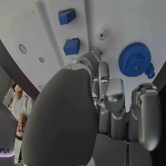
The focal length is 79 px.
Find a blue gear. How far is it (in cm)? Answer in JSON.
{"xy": [134, 59], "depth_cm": 10.8}
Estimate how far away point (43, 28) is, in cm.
10.3
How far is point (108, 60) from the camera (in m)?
0.143
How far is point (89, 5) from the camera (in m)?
0.082
